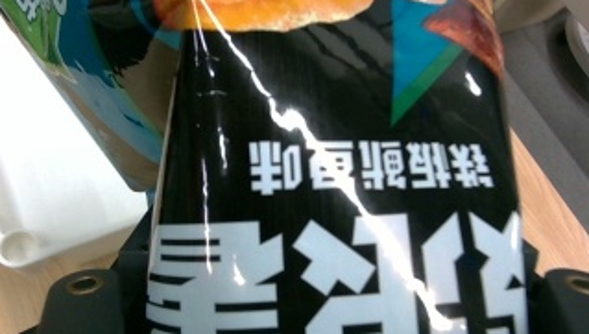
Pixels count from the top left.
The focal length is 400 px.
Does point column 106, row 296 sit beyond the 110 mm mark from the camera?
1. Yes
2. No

2

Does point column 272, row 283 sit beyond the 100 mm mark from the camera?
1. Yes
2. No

2

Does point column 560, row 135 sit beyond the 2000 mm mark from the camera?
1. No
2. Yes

1

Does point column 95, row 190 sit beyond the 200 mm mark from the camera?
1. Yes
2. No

1

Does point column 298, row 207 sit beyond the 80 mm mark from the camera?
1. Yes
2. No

2

